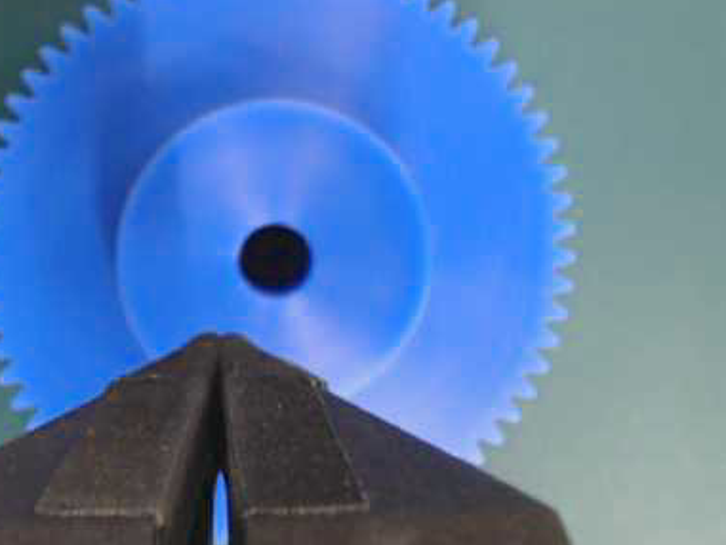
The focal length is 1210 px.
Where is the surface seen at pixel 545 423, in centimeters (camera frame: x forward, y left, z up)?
(22.7, -3.4, -2.8)

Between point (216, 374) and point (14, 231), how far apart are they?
69 mm

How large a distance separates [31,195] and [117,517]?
10.8 cm

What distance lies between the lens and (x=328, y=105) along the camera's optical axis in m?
0.198

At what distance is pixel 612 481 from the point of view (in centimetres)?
22.9

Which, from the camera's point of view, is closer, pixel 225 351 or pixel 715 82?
pixel 225 351

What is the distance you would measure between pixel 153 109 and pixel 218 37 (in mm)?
16

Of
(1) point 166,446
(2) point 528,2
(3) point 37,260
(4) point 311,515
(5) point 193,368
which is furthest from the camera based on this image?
(2) point 528,2

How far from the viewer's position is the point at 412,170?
200 mm

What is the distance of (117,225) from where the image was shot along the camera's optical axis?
7.76 inches

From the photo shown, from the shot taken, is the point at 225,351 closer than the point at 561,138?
Yes

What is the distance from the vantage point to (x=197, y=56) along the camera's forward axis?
197mm

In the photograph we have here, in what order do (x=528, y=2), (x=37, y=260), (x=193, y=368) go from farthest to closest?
(x=528, y=2) > (x=37, y=260) > (x=193, y=368)

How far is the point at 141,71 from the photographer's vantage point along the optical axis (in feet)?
0.644

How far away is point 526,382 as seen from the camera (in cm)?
20.8

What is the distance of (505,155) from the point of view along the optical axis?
7.97 inches

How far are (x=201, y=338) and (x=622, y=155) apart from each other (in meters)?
0.100

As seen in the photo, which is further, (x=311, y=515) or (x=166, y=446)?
(x=166, y=446)

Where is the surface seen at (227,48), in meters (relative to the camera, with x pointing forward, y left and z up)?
(0.197, 0.022, 0.036)

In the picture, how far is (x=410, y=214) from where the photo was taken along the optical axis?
0.638 ft

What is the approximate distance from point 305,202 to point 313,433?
8.2cm

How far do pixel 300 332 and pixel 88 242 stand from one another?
3.8cm

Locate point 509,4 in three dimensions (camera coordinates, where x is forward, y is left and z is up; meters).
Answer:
(0.220, -0.026, 0.048)
